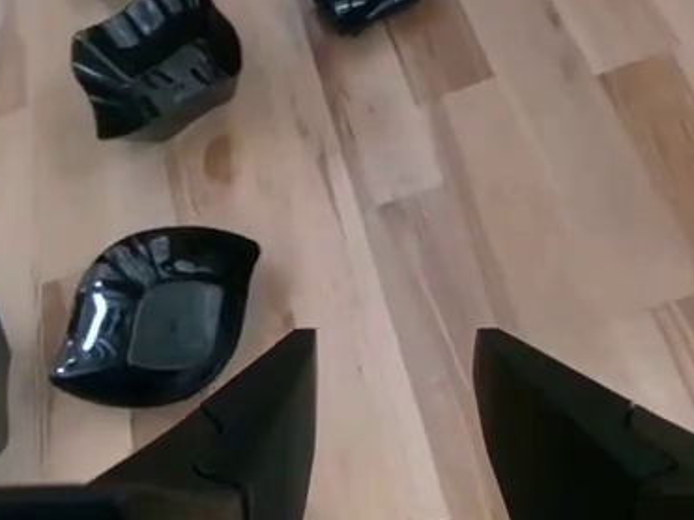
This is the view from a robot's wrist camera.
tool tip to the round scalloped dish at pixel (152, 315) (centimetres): 20
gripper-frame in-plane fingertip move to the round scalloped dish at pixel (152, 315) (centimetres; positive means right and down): -10, 7
